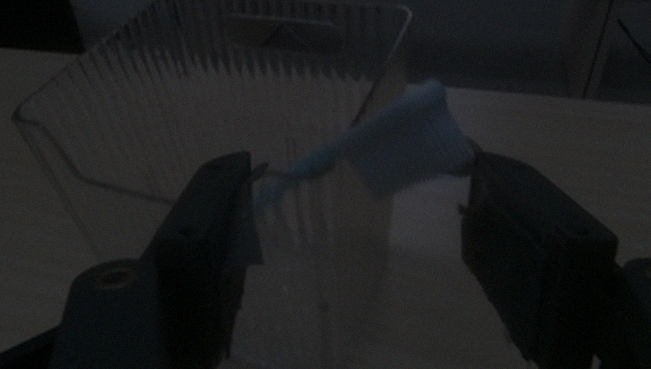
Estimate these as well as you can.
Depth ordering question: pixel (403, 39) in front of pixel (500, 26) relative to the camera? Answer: Yep.
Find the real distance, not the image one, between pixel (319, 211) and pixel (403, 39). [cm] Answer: 7.1 cm.
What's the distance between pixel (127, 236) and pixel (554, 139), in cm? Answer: 25.3 cm.
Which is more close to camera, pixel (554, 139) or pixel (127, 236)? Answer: Pixel (127, 236).
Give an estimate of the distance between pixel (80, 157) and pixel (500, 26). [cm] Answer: 209.4 cm.
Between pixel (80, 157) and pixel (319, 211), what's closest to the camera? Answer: Pixel (319, 211).
